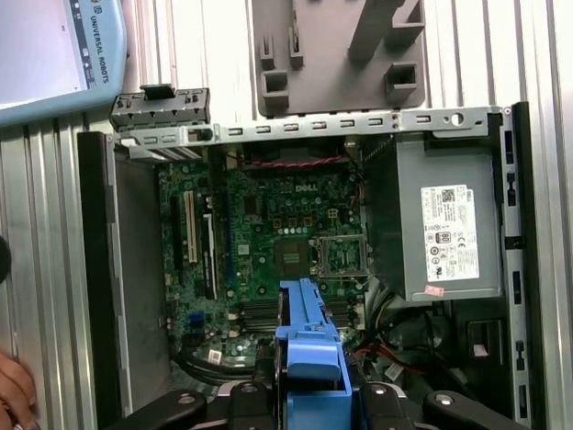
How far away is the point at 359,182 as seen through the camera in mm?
439

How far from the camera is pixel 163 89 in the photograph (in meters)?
0.33

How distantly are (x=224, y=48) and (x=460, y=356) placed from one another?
18.63 inches

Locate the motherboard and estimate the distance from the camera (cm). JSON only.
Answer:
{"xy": [266, 232], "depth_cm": 44.1}

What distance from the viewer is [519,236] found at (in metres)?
0.29

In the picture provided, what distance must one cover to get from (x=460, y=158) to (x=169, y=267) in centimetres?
34.0

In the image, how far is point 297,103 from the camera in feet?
1.48

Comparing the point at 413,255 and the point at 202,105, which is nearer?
the point at 413,255

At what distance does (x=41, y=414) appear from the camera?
1.535ft

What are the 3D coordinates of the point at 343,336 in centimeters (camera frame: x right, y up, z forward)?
(6.9, -14.7, 43.8)

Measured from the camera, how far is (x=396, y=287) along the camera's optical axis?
0.32m

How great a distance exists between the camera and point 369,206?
0.42 metres

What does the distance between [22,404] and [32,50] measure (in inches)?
17.32

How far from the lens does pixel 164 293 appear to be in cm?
44.3

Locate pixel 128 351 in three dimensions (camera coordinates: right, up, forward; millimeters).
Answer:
(-131, -113, 297)

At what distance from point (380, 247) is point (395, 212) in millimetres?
72

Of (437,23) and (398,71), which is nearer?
(398,71)

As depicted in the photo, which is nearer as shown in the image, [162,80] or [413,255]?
[413,255]
